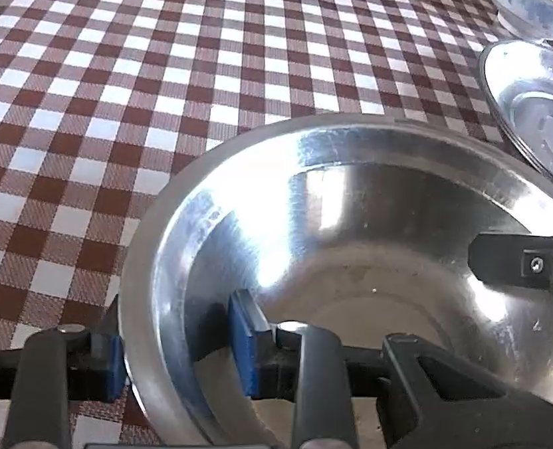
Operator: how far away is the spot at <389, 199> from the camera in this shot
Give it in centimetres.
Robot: approximately 19.4 centimetres
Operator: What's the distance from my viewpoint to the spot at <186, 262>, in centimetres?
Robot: approximately 14.7 centimetres
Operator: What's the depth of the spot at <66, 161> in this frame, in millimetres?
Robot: approximately 218 millimetres
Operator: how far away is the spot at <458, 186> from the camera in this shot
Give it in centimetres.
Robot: approximately 18.9 centimetres
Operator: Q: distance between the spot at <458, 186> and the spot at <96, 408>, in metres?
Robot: approximately 0.159 metres
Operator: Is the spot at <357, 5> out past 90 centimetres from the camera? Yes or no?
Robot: no
